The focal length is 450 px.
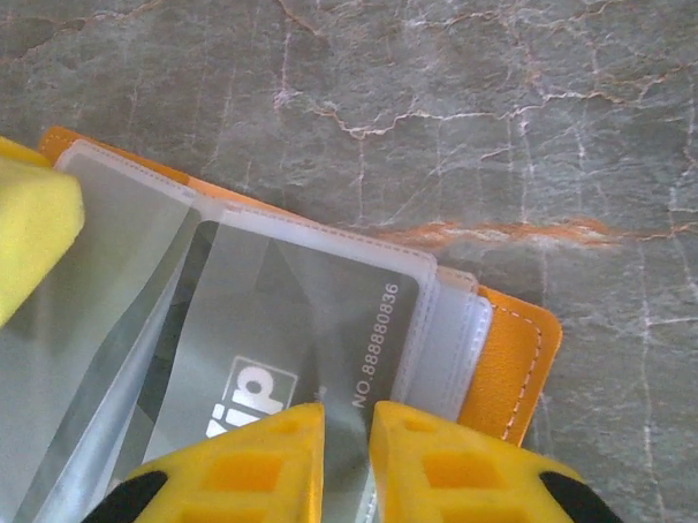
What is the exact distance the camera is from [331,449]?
0.310 feet

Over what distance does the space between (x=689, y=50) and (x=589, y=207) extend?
0.133 feet

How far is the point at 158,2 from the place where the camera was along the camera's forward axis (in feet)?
0.468

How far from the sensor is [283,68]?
12.5 cm

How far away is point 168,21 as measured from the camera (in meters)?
0.140

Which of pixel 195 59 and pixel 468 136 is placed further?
pixel 195 59

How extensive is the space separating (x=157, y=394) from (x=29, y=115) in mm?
112

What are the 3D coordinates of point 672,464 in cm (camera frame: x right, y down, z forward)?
(6.1, 3.8, 8.5)

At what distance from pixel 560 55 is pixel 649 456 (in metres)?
0.088

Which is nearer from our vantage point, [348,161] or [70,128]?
[348,161]

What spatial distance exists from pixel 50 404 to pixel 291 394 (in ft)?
0.206

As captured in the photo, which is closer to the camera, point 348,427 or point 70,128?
point 348,427

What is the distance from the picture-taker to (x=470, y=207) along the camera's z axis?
10.4 cm

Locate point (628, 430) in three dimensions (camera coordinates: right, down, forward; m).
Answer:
(0.055, 0.033, 0.088)

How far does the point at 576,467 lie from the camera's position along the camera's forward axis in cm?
8.9

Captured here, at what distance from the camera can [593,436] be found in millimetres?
89

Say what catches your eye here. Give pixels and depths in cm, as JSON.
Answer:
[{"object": "dark grey credit card", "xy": [312, 317], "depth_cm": 9.9}]

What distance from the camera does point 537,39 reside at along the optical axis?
10.6 centimetres
